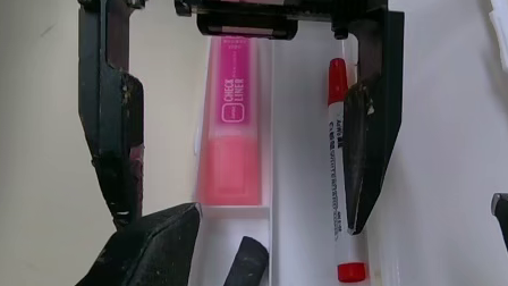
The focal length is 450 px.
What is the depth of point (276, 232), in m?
0.22
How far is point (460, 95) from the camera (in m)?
0.18
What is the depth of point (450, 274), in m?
0.18
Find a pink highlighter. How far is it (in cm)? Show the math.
Pixel: (230, 134)
Opposite edges: (204, 122), (257, 122)
Span in the image = 257 − 204 = 53 px
Real span ≈ 2.7 cm
Distance = focal length × real span ÷ span in the image = 450 × 2.7 ÷ 53 = 22.9 cm
